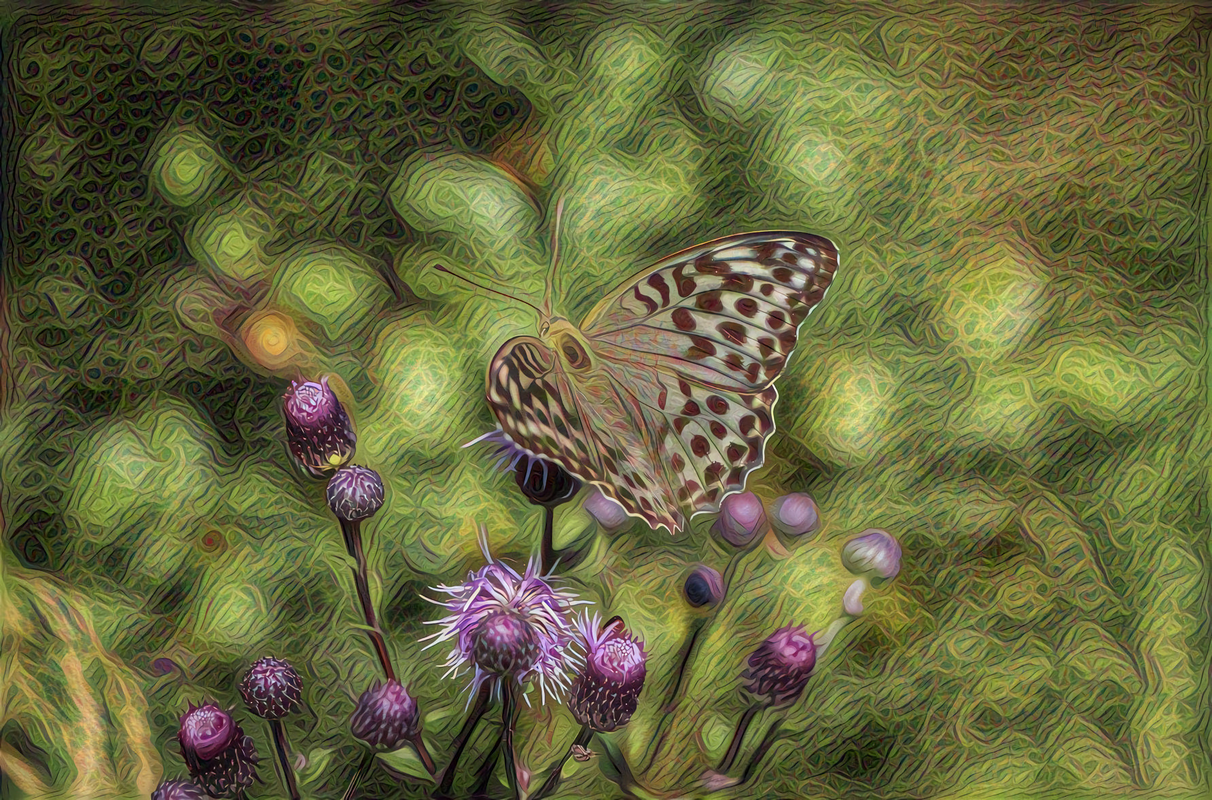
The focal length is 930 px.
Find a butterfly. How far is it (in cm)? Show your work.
Location: (664, 371)
Endpoints: (530, 455), (835, 258)
Size in the image = √((835 − 530)² + (455 − 258)²) = 363 px
Physical size ≈ 4.8 cm
Distance from the camera = focal length × physical size / size in the image = 930 × 4.8 / 363 = 12.3 cm
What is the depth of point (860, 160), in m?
0.127
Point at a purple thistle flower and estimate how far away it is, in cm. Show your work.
Location: (508, 626)
Endpoints: (434, 589), (578, 661)
Size in the image = √((578 − 434)² + (661 − 589)²) = 161 px
Physical size ≈ 2.1 cm
Distance from the camera = focal length × physical size / size in the image = 930 × 2.1 / 161 = 12.1 cm
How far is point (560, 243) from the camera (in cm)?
12.6
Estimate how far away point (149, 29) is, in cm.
12.8
